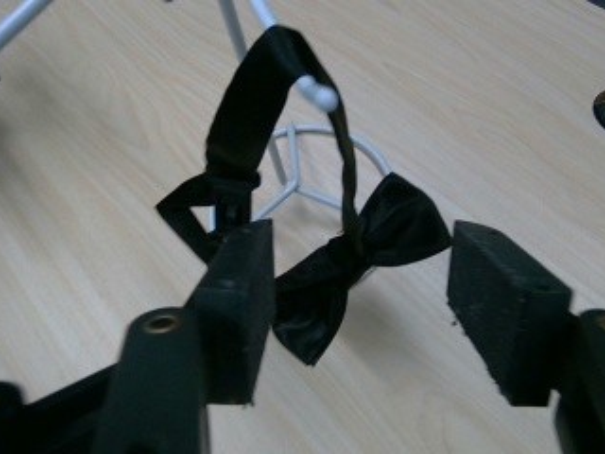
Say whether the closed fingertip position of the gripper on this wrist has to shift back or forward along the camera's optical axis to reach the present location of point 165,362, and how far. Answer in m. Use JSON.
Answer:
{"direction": "back", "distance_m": 0.050}

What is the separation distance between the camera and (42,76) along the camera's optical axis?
38.8 centimetres

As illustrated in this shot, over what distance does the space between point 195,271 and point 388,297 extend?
0.436 ft

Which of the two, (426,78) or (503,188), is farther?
(426,78)

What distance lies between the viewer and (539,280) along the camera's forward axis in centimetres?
7.2

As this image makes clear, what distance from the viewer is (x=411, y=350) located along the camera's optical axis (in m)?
0.25

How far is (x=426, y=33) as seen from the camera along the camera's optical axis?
350mm

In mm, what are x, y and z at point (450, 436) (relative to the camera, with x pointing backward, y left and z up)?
(-228, -85, -119)

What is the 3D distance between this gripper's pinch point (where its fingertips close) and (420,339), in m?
0.16

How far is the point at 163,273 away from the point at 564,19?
1.269 ft

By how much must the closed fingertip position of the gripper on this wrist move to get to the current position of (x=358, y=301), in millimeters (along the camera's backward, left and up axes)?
(-154, -21, -40)

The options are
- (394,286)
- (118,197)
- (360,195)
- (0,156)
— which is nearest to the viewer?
(394,286)

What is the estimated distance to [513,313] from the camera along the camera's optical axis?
0.07 metres

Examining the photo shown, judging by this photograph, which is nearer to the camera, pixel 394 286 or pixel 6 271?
pixel 394 286

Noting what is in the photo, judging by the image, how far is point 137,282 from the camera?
0.29 metres

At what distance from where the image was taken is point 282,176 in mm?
267

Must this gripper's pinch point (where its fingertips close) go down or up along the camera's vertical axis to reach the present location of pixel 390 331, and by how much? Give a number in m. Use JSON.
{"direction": "down", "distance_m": 0.058}

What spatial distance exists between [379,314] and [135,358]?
0.21 meters

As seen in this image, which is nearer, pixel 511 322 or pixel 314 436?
pixel 511 322

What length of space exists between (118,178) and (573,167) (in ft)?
1.12

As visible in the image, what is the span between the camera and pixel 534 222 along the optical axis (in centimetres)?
27.1

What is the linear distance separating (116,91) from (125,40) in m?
0.06

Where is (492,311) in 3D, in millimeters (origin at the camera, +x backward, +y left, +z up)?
(-81, -39, -17)

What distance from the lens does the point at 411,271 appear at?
269 millimetres

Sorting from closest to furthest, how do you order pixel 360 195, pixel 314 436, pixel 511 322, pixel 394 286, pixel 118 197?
pixel 511 322, pixel 314 436, pixel 394 286, pixel 360 195, pixel 118 197

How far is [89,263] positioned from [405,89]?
275 millimetres

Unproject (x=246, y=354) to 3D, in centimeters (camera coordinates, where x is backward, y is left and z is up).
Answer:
(-7.5, 1.0, -2.3)
